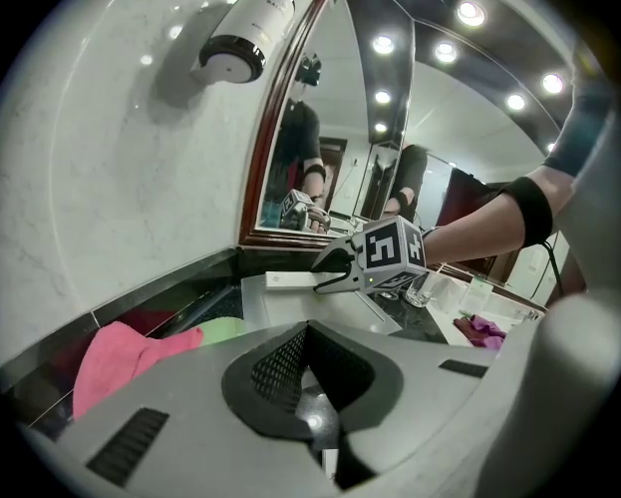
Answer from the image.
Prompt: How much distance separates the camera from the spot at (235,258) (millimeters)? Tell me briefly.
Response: The spot at (235,258) is at a depth of 264 millimeters.

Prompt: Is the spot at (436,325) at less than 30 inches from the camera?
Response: yep

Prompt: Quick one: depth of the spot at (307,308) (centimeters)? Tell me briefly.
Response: Measured from the camera, the spot at (307,308) is 24.6 centimeters away.

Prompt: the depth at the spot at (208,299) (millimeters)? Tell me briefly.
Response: The range from the camera to the spot at (208,299) is 225 millimeters.

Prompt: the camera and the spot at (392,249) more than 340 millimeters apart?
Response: nope

